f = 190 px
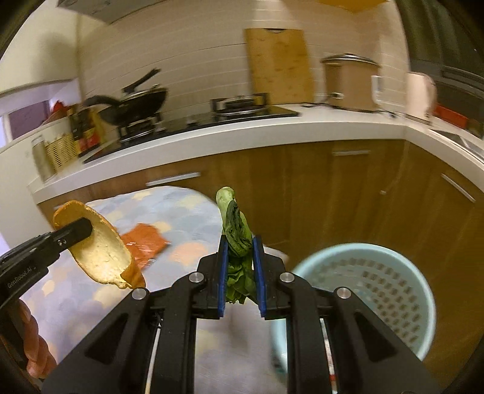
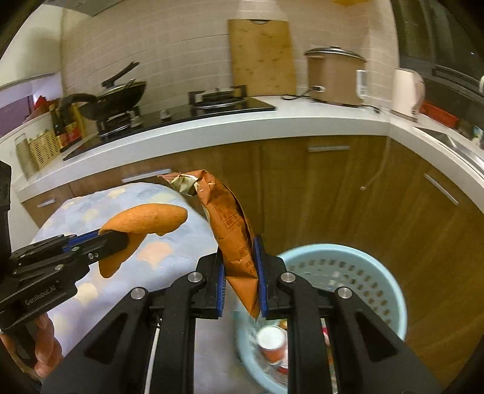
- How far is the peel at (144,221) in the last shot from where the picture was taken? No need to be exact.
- about 134 millimetres
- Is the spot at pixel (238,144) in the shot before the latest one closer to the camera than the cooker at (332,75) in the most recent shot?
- yes
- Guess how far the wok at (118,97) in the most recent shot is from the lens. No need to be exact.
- about 462 millimetres
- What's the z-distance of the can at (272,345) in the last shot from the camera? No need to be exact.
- about 217 millimetres
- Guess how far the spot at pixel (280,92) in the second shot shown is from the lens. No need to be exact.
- about 814 millimetres
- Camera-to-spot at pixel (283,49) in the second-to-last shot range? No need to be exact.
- about 708 millimetres
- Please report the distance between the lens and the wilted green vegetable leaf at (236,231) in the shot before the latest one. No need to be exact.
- about 116 millimetres
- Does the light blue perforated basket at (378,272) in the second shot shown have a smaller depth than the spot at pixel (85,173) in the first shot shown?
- yes
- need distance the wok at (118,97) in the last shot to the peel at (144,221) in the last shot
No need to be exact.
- about 593 millimetres
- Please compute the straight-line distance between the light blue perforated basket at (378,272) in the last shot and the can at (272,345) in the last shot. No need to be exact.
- about 214 millimetres
